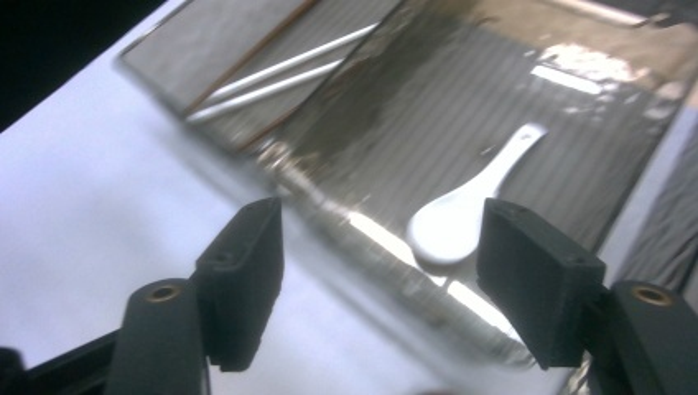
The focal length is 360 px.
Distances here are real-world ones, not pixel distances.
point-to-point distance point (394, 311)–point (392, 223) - 60 millimeters
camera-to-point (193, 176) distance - 298 millimeters
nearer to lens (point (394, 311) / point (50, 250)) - Point (394, 311)
